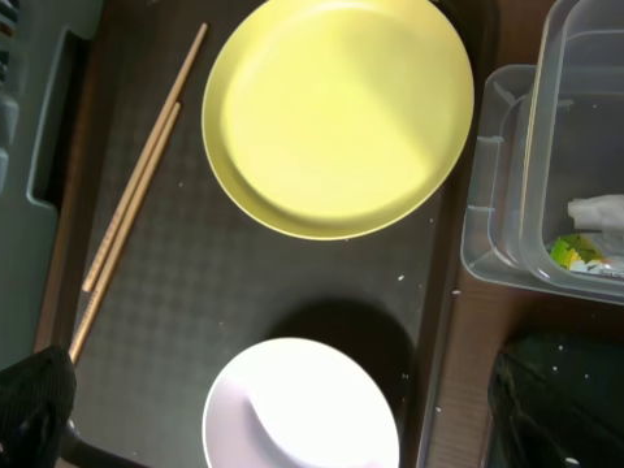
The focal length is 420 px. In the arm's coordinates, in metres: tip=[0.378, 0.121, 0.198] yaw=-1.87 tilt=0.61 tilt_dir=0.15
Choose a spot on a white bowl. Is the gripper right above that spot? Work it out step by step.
White bowl: pixel (298, 414)
Where the gripper would land: (361, 315)
Error right in the image: about -0.044 m
Error up in the image: about -0.069 m
Image right, in the arm's axes = (cos(yaw), sin(yaw)) = (cos(-1.87), sin(-1.87)) = (-0.295, -0.956)
Image up, in the arm's axes = (-sin(yaw), cos(yaw)) = (0.956, -0.295)
Move = error right * image right + error up * image up = -0.044 * (-0.295, -0.956) + (-0.069) * (0.956, -0.295) = (-0.053, 0.062) m
Target = tip + move = (0.378, 0.121) + (-0.053, 0.062) = (0.325, 0.183) m
Distance to move = sqrt((-0.053)^2 + 0.062^2) = 0.082 m
Lined up (within 0.02 m)? 0.082 >= 0.02, so no
